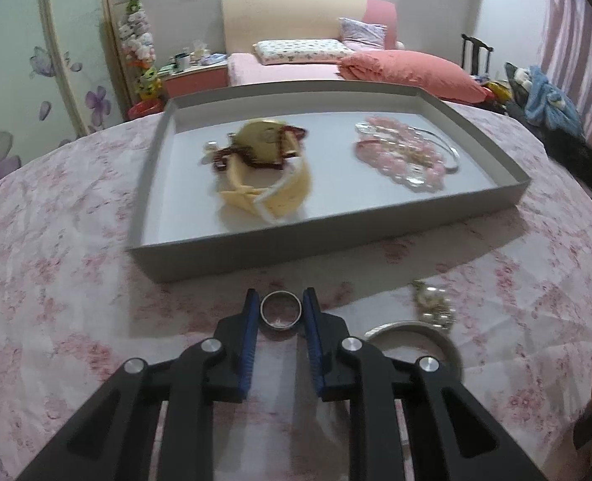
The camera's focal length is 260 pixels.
1. If I drew a straight line from the grey tray at 324,246 to the spot at 270,175, how long would it be? I need it in centimeters.
About 7.9 cm apart.
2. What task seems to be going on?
Putting jewellery into a tray
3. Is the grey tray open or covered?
Open
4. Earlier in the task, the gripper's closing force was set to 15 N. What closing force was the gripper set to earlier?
15 N
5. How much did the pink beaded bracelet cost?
The photo can't tell us what the bracelet cost.
6. Estimate how far from the lens the surface at 221,58 is. I need it in centimeters.
Roughly 143.5 cm from the viewpoint.
7. farther from camera: the grey tray at 324,246 or the spot at 270,175?
I'd go with the spot at 270,175.
